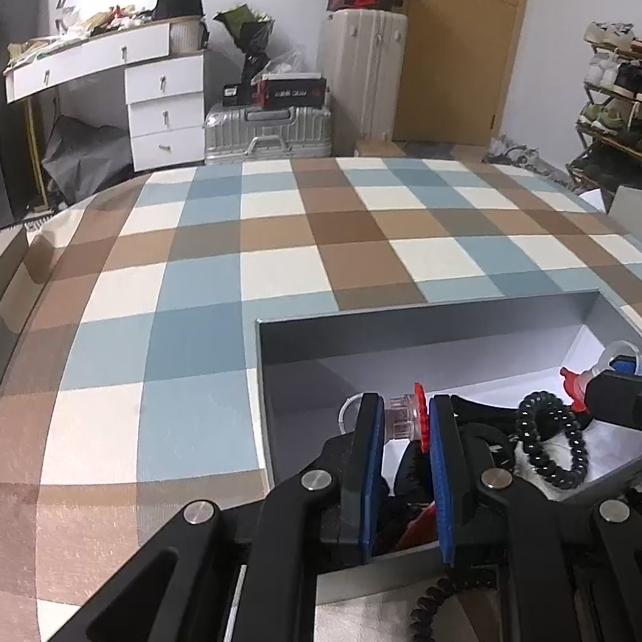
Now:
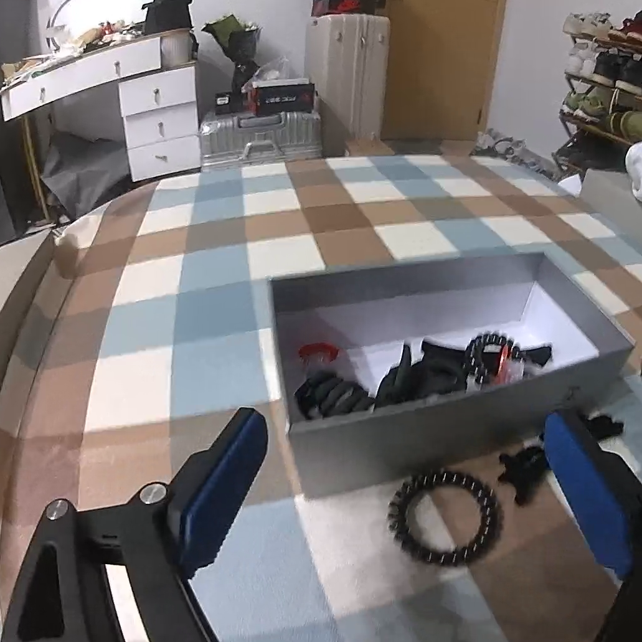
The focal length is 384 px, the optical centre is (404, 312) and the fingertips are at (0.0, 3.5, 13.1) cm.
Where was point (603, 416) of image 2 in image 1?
out of view
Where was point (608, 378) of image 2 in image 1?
out of view
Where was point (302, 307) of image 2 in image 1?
[301, 358]
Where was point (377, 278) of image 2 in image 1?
[400, 321]
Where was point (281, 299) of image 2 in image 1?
[273, 347]
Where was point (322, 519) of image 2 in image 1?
[330, 627]
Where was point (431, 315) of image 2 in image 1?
[463, 361]
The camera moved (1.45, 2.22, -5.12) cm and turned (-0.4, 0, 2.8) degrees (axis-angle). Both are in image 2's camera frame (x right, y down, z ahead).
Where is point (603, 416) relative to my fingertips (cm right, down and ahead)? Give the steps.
Same point in image 1: out of view, so can't triangulate
Depth: about 20.6 cm
Right of the camera: about 12.1 cm
Down from the camera: about 6.4 cm
Offset = (right, down, depth) - fingertips = (12.1, 6.4, 20.6) - (0.0, 3.5, 13.1) = (12.1, 2.9, 7.5) cm
Would the fingertips close on that exact spot? no
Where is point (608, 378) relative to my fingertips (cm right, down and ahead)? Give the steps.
Same point in image 1: out of view, so can't triangulate
Depth: about 19.5 cm
Right of the camera: about 11.7 cm
Down from the camera: about 3.8 cm
Offset = (right, down, depth) - fingertips = (11.7, 3.8, 19.5) - (0.0, 3.5, 13.1) = (11.7, 0.3, 6.4) cm
Would the fingertips close on that exact spot? no
